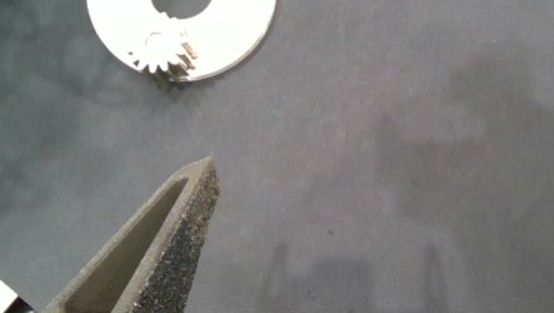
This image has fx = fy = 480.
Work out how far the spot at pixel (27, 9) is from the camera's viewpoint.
about 404mm
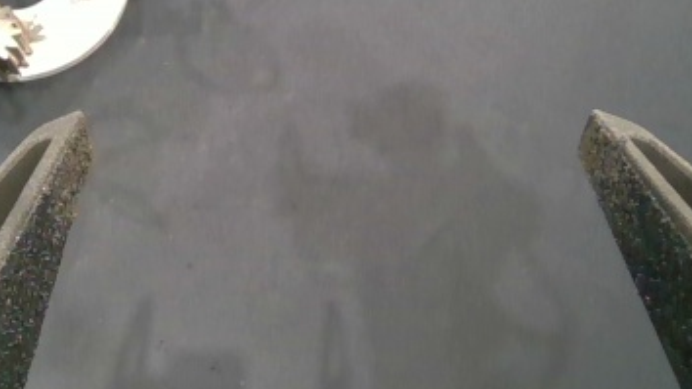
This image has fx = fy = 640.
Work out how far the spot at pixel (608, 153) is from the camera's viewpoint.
about 121mm
